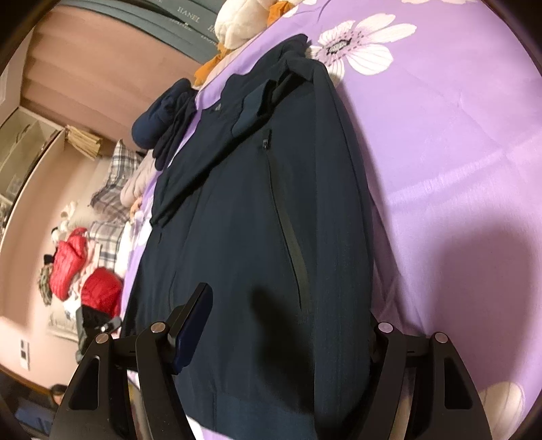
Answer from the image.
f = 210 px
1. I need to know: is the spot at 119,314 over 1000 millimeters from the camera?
no
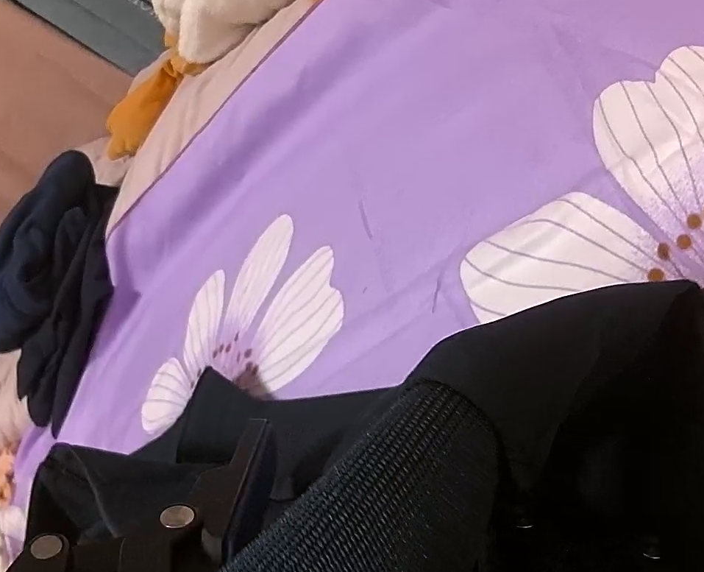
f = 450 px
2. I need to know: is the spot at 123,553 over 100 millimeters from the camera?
no
